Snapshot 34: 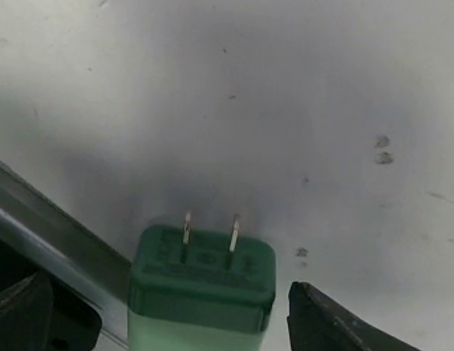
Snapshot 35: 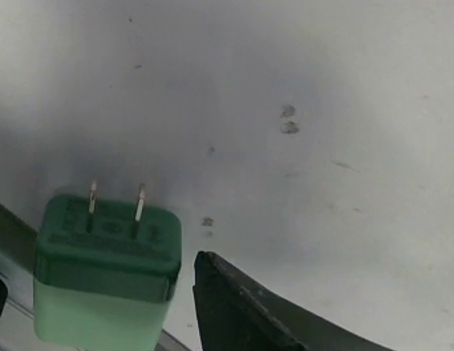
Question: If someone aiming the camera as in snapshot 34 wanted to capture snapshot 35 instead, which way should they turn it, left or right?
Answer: Right

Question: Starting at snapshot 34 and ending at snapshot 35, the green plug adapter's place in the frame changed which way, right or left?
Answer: Left

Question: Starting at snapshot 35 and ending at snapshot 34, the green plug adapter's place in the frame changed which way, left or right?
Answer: Right

